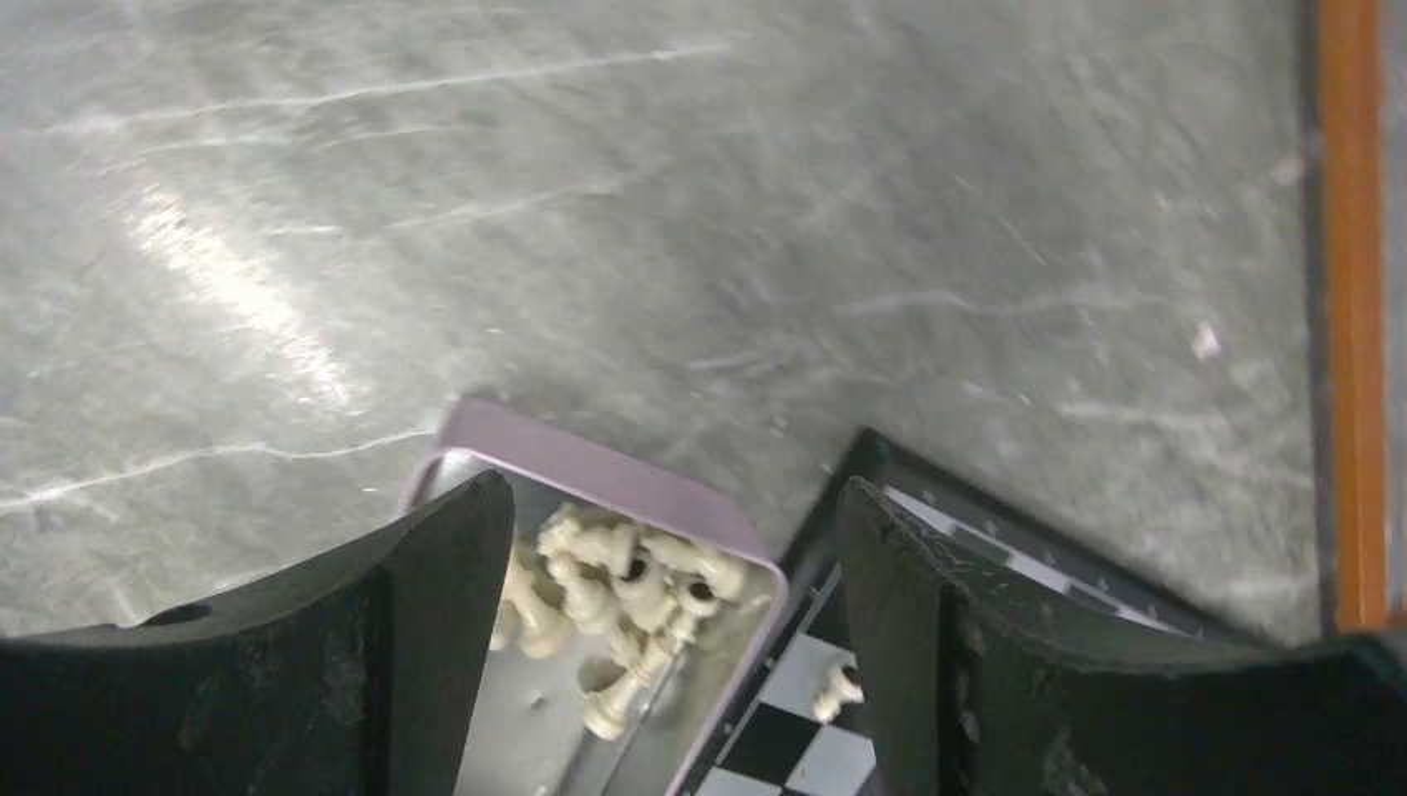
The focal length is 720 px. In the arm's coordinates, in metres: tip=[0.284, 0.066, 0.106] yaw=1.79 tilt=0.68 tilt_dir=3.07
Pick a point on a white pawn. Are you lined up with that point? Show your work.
White pawn: at (730, 576)
Going straight down, the gripper lands at: (618, 386)
Gap right in the image ≈ 0.037 m
Gap up in the image ≈ -0.066 m
Image right, in the arm's axes = (cos(yaw), sin(yaw)) = (cos(1.79), sin(1.79)) = (-0.217, 0.976)
Image up, in the arm's axes = (-sin(yaw), cos(yaw)) = (-0.976, -0.217)
Move = gap right × image right + gap up × image up = 0.037 × (-0.217, 0.976) + (-0.066) × (-0.976, -0.217) = (0.056, 0.050) m
Goal = tip + move = (0.284, 0.066) + (0.056, 0.050) = (0.340, 0.116) m
Length of the move = √(0.056² + 0.050²) = 0.075 m
Lined up (within 0.02 m)? 0.075 ≥ 0.02, so no
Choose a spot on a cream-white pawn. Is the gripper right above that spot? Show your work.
Cream-white pawn: at (588, 601)
Going straight down, the gripper lands at: (618, 386)
Gap right in the image ≈ -0.013 m
Gap up in the image ≈ -0.072 m
Image right, in the arm's axes = (cos(yaw), sin(yaw)) = (cos(1.79), sin(1.79)) = (-0.217, 0.976)
Image up, in the arm's axes = (-sin(yaw), cos(yaw)) = (-0.976, -0.217)
Move = gap right × image right + gap up × image up = -0.013 × (-0.217, 0.976) + (-0.072) × (-0.976, -0.217) = (0.073, 0.003) m
Goal = tip + move = (0.284, 0.066) + (0.073, 0.003) = (0.357, 0.069) m
Length of the move = √(0.073² + 0.003²) = 0.073 m
Lined up (within 0.02 m)? 0.073 ≥ 0.02, so no
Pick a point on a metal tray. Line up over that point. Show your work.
Metal tray: at (535, 755)
Going straight down, the gripper lands at: (618, 386)
Gap right in the image ≈ -0.034 m
Gap up in the image ≈ -0.145 m
Image right, in the arm's axes = (cos(yaw), sin(yaw)) = (cos(1.79), sin(1.79)) = (-0.217, 0.976)
Image up, in the arm's axes = (-sin(yaw), cos(yaw)) = (-0.976, -0.217)
Move = gap right × image right + gap up × image up = -0.034 × (-0.217, 0.976) + (-0.145) × (-0.976, -0.217) = (0.149, -0.002) m
Goal = tip + move = (0.284, 0.066) + (0.149, -0.002) = (0.433, 0.064) m
Length of the move = √(0.149² + (-0.002)²) = 0.149 m
Lined up already (within 0.02 m)? 0.149 ≥ 0.02, so no
